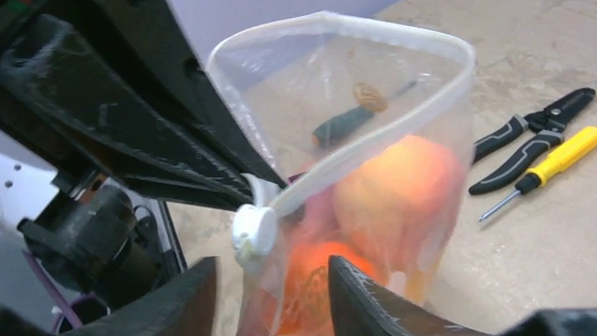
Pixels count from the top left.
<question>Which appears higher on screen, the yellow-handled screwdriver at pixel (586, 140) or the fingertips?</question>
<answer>In the picture, the yellow-handled screwdriver at pixel (586, 140) appears higher than the fingertips.</answer>
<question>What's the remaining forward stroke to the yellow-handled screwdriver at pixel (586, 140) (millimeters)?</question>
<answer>200 mm from the fingertips.</answer>
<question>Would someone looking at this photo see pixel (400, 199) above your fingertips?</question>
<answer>Yes.</answer>
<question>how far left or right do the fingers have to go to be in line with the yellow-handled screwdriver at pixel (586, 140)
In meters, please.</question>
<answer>Around 0.29 m right.</answer>
